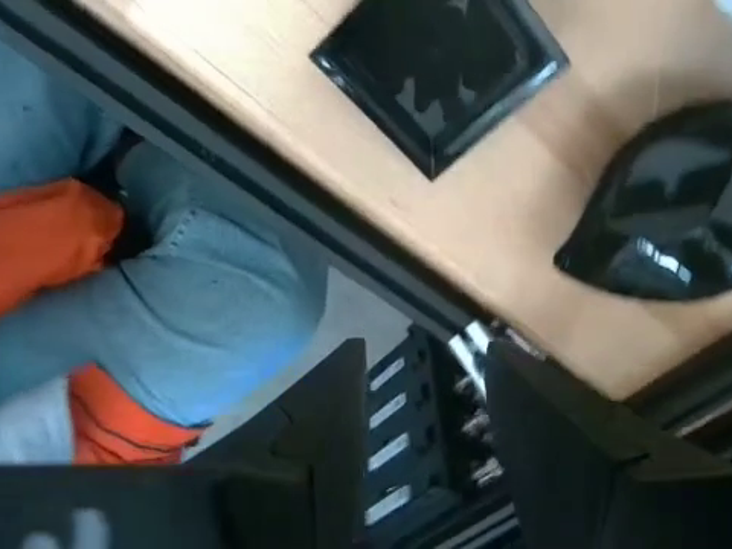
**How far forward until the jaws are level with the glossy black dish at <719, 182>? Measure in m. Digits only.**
0.083

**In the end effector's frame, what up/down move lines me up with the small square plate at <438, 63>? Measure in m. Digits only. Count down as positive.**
-0.064

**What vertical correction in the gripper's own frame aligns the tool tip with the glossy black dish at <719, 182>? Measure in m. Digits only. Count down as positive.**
-0.025

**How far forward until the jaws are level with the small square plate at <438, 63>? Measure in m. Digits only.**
0.091

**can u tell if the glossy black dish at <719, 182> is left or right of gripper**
right

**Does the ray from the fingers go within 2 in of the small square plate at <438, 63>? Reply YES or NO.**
NO

